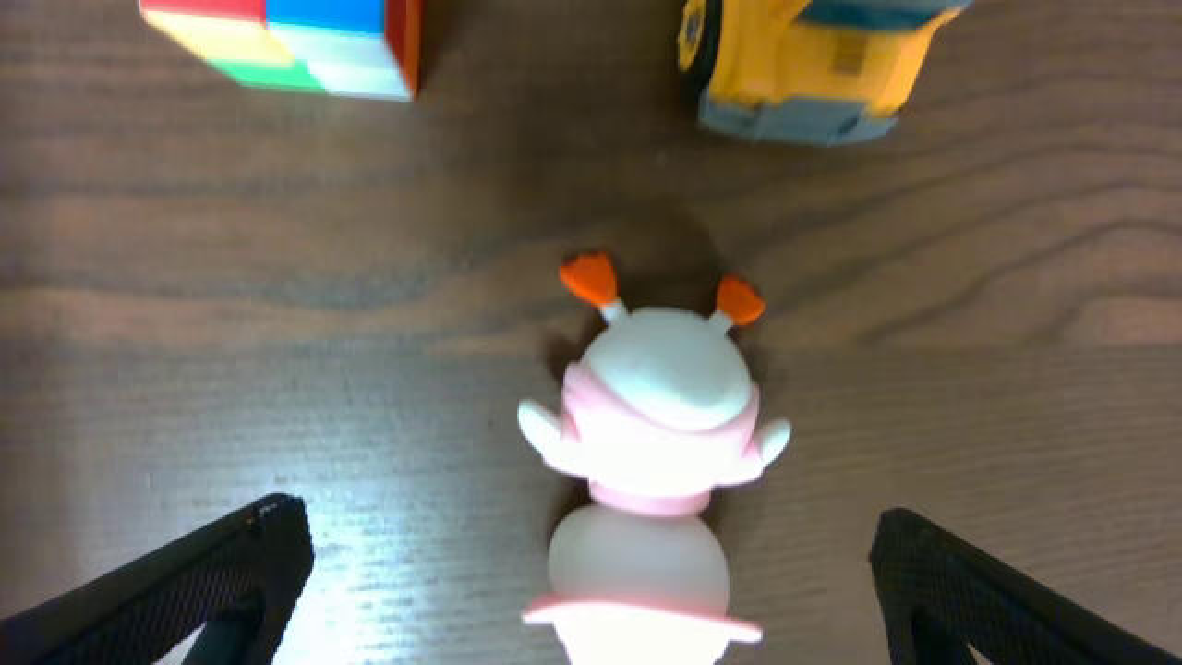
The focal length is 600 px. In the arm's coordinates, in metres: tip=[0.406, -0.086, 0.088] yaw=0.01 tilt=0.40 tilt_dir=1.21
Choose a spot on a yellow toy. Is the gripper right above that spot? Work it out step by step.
Yellow toy: pixel (813, 65)
Where the gripper would land: (548, 443)
Offset right in the picture ≈ 0.064 m
Offset up in the picture ≈ 0.097 m
Picture right, in the arm's axes = (cos(yaw), sin(yaw)) = (cos(0.01), sin(0.01)) = (1.000, 0.010)
Picture up, in the arm's axes = (-sin(yaw), cos(yaw)) = (-0.010, 1.000)
Move = offset right × picture right + offset up × picture up = 0.064 × (1.000, 0.010) + 0.097 × (-0.010, 1.000) = (0.063, 0.098) m
Target = tip + move = (0.406, -0.086) + (0.063, 0.098) = (0.469, 0.012) m
Distance to move = √(0.063² + 0.098²) = 0.117 m
Lined up (within 0.02 m)? 0.117 ≥ 0.02, so no
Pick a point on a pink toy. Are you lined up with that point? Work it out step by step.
Pink toy: pixel (656, 416)
Where the gripper would land: (548, 443)
Offset right in the picture ≈ 0.026 m
Offset up in the picture ≈ 0.010 m
Picture right, in the arm's axes = (cos(yaw), sin(yaw)) = (cos(0.01), sin(0.01)) = (1.000, 0.010)
Picture up, in the arm's axes = (-sin(yaw), cos(yaw)) = (-0.010, 1.000)
Move = offset right × picture right + offset up × picture up = 0.026 × (1.000, 0.010) + 0.010 × (-0.010, 1.000) = (0.026, 0.010) m
Target = tip + move = (0.406, -0.086) + (0.026, 0.010) = (0.432, -0.076) m
Distance to move = √(0.026² + 0.010²) = 0.028 m
Lined up (within 0.02 m)? 0.028 ≥ 0.02, so no
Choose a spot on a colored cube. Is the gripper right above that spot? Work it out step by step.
Colored cube: pixel (298, 39)
Where the gripper would land: (548, 443)
Offset right in the picture ≈ -0.057 m
Offset up in the picture ≈ 0.098 m
Picture right, in the arm's axes = (cos(yaw), sin(yaw)) = (cos(0.01), sin(0.01)) = (1.000, 0.010)
Picture up, in the arm's axes = (-sin(yaw), cos(yaw)) = (-0.010, 1.000)
Move = offset right × picture right + offset up × picture up = -0.057 × (1.000, 0.010) + 0.098 × (-0.010, 1.000) = (-0.058, 0.097) m
Target = tip + move = (0.406, -0.086) + (-0.058, 0.097) = (0.348, 0.011) m
Distance to move = √((-0.058)² + 0.097²) = 0.113 m
Lined up (within 0.02 m)? 0.113 ≥ 0.02, so no
